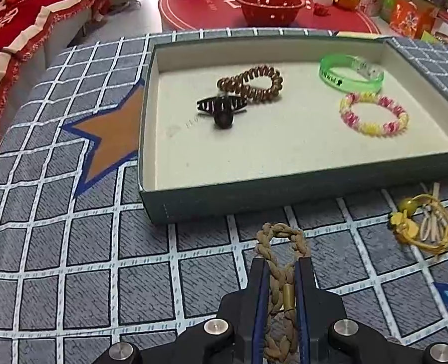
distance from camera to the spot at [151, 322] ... 157 mm
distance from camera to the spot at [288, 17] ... 679 mm
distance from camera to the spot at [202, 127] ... 258 mm
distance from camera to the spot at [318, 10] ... 804 mm
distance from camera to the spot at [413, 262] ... 169 mm
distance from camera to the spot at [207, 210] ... 193 mm
